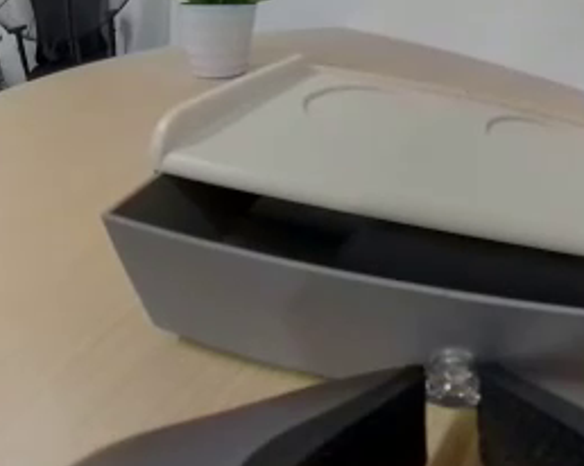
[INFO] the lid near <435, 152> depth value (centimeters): 13
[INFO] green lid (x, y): not in the image
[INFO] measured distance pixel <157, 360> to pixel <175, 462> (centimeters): 10
